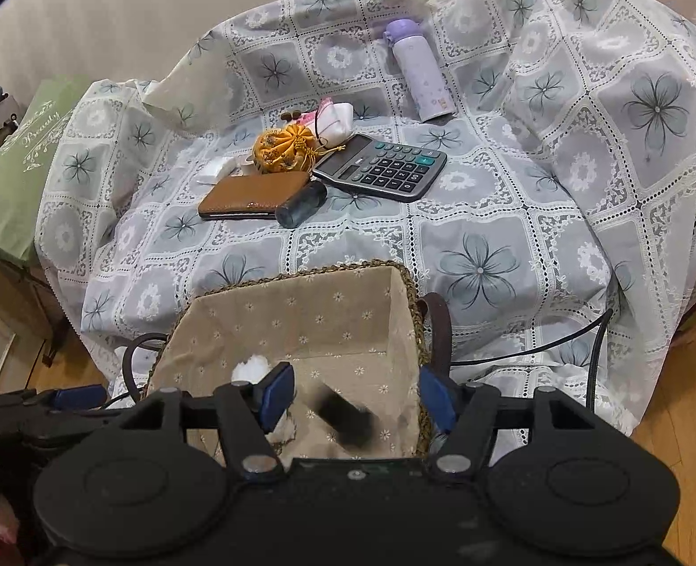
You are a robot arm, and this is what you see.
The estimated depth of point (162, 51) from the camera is 0.501 m.
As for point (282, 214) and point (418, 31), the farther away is point (418, 31).
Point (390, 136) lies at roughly 0.478 m from the camera.
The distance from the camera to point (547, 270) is 0.262 m.
